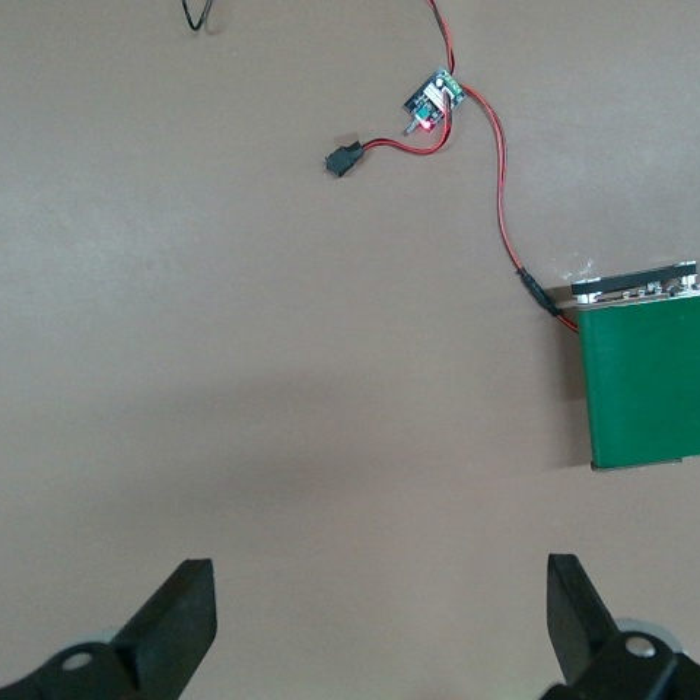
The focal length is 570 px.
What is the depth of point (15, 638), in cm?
64.9
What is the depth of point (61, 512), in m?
0.622
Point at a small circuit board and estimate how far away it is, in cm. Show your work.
Location: (426, 102)
Endpoints: (406, 129), (454, 81)
Size in pixels = √((454 − 406)² + (129 − 81)²) = 68 px
Physical size ≈ 6.2 cm
Distance = focal length × physical size ÷ size in pixels = 570 × 6.2 ÷ 68 = 52.0 cm
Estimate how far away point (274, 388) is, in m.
0.591
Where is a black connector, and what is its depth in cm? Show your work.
Location: (346, 156)
Endpoints: (330, 171), (359, 142)
Size in pixels = √((359 − 330)² + (171 − 142)²) = 41 px
Physical size ≈ 3.9 cm
Distance = focal length × physical size ÷ size in pixels = 570 × 3.9 ÷ 41 = 54.2 cm
